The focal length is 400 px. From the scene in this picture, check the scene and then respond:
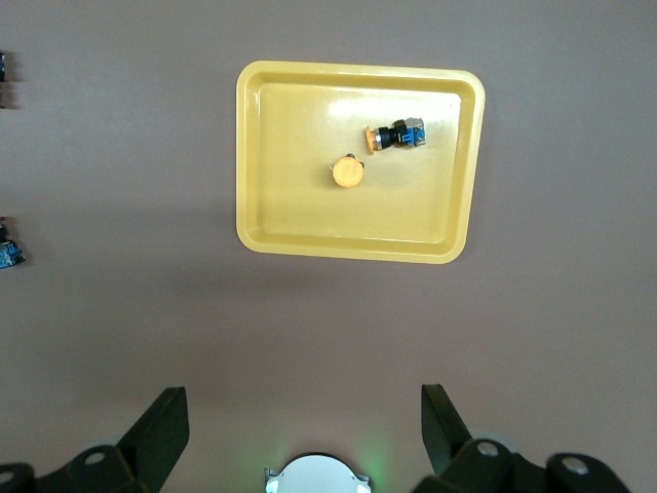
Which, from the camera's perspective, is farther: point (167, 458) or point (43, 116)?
point (43, 116)

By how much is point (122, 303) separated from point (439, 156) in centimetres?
55.1

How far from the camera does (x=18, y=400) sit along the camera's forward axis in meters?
0.706

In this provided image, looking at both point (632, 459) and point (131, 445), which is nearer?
point (131, 445)

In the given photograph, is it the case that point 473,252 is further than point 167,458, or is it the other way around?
point 473,252

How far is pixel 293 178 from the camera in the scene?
23.07 inches

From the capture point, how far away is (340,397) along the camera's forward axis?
2.188 ft

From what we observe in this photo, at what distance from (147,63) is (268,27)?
0.180 m

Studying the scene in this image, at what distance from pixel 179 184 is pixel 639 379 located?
30.88 inches

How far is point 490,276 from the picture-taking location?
60.3cm

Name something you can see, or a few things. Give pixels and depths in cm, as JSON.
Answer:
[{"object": "yellow tray", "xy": [298, 186], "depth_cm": 58.9}]

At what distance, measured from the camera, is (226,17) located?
0.537 m

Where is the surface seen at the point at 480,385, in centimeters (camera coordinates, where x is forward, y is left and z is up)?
(64.7, -24.6, -22.5)

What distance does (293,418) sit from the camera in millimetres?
682

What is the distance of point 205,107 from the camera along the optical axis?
567 millimetres

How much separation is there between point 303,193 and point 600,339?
20.27 inches

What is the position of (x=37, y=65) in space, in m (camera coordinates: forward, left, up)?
(0.566, 0.422, 0.263)

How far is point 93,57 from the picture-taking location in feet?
1.835
